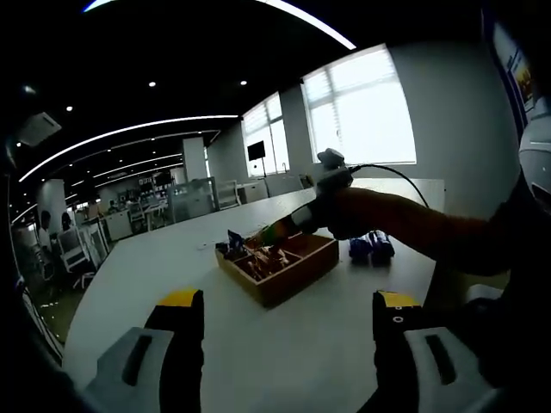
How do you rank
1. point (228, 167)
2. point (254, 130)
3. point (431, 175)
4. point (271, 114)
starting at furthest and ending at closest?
point (228, 167), point (254, 130), point (271, 114), point (431, 175)

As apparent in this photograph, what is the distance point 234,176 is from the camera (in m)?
5.330

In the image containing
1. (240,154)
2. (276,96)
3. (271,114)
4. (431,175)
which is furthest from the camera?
(240,154)

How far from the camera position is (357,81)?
2.009 metres

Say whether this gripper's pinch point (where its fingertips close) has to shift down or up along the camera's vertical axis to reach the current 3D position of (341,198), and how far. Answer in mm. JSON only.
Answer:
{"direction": "up", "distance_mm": 68}

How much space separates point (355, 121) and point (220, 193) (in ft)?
8.769

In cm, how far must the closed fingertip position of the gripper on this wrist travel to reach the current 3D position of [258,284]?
14.5

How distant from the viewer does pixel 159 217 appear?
3525 mm

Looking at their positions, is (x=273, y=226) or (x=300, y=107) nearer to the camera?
(x=273, y=226)

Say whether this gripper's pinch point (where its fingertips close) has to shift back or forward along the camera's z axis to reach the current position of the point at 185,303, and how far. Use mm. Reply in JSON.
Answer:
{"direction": "back", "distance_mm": 47}

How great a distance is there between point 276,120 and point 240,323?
391.1 centimetres

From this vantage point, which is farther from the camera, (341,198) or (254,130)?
(254,130)

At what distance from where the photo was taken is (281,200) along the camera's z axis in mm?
1242

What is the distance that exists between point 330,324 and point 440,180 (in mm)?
1770

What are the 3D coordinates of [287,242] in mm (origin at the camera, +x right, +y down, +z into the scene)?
(5, 75, 413)

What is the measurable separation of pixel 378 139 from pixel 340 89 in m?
1.020

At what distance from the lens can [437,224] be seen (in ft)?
0.639

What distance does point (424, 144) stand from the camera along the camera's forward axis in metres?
1.615

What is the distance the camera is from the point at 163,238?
704mm

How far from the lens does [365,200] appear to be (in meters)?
0.263

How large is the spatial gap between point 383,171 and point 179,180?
6051mm

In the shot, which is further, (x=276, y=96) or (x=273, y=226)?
(x=276, y=96)

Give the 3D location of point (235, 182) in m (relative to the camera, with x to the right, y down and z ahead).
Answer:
(-0.969, -0.516, 3.356)

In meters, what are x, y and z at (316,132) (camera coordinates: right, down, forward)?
(0.525, -1.338, 2.885)

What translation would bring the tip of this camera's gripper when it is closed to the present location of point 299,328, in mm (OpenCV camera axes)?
(20, 110, 82)

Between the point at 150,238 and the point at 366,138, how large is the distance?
265.8 cm

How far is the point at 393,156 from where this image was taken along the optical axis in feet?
6.652
